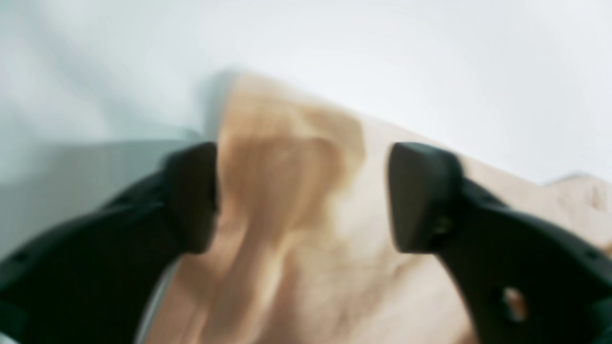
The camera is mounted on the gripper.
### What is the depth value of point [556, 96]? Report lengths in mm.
~169 mm.

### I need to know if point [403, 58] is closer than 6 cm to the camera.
No.

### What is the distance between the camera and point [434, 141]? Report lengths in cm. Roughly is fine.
~14 cm.

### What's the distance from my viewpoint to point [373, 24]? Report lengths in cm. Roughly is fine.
~13 cm.

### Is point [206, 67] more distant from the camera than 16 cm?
No.

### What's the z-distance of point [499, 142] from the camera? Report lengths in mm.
~154 mm.

